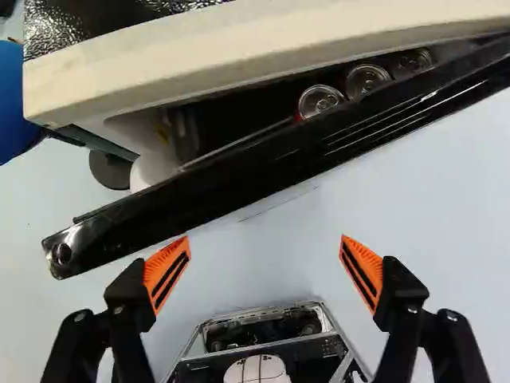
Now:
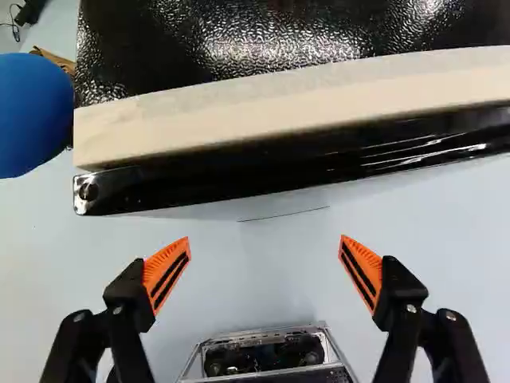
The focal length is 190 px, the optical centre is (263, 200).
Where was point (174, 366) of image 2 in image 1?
[178, 347]
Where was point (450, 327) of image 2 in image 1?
on the gripper
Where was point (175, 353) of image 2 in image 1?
[178, 335]
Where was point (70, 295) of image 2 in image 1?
[70, 287]
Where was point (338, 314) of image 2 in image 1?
[334, 289]
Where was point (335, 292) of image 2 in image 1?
[331, 268]
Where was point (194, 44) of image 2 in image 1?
out of view
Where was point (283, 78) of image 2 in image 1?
[233, 9]
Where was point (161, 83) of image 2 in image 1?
[107, 26]
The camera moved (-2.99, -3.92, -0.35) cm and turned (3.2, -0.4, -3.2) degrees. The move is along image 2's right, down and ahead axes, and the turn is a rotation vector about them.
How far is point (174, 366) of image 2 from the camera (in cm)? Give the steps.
Same point in image 1: (178, 347)
Lens distortion: small
With the camera's turn undone = (178, 347) rotated by (-3.2, 0.4, 3.2) degrees = (167, 359)
Shift in x = 167 - 174 = -7 px, too small to triangulate
Depth ≈ 83.4 cm
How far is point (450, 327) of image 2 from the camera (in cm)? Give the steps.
Same point in image 1: it moves with the camera, so can't triangulate
Depth ≈ 9.3 cm
